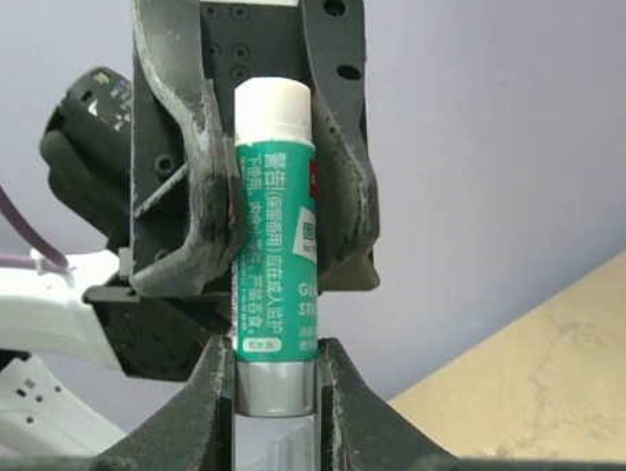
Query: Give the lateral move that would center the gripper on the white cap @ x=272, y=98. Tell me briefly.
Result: Approximately 1 mm left.
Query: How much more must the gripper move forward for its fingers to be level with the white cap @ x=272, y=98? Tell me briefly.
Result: 35 mm.
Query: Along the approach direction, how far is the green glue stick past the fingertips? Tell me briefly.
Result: Looks like 6 mm.
